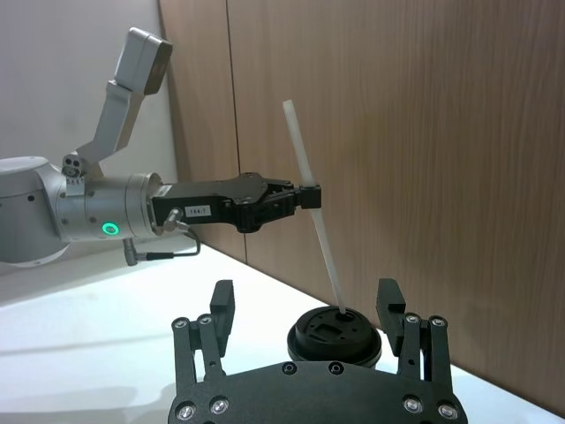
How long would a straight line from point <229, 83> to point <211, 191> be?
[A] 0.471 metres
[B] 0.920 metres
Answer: A
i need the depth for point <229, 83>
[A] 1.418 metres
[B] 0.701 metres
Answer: B
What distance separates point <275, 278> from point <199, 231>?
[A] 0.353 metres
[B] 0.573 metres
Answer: A
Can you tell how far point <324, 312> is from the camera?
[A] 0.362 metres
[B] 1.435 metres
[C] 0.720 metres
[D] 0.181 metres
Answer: A
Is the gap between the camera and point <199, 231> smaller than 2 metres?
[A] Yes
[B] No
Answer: A
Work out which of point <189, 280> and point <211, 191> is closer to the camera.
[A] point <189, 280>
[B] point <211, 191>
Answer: B
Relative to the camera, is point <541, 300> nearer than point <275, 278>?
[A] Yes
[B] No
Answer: A
